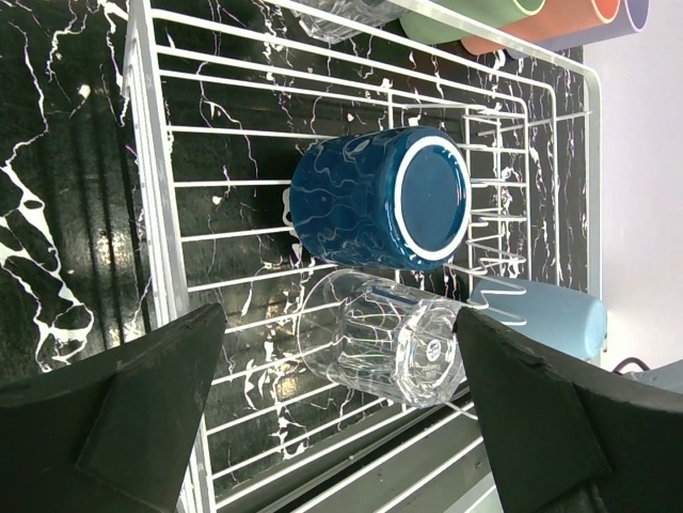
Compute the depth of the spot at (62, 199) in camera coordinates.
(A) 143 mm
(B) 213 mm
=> (B) 213 mm
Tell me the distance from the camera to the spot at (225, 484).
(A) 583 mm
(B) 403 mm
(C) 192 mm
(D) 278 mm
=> (D) 278 mm
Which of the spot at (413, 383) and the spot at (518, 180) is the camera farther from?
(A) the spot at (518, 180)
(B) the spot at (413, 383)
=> (A) the spot at (518, 180)
